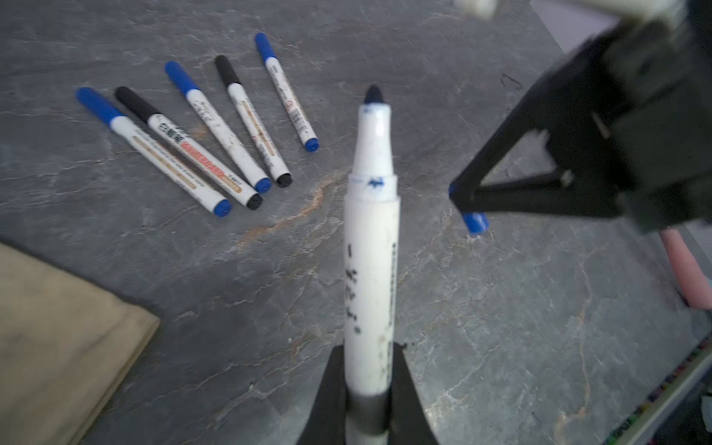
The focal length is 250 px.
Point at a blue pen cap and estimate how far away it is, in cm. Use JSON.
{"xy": [260, 39], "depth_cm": 26.2}
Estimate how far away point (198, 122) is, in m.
0.219
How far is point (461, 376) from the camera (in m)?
0.208
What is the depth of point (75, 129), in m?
0.188
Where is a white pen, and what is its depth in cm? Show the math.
Location: (372, 201)
Opposite edges: (345, 264), (396, 265)
Span in the image = √((396 - 345)² + (265 - 264)²) = 51 px
True span ≈ 1.2 cm
Depth = focal length · true span / span in the image = 250 · 1.2 / 51 = 5.9 cm
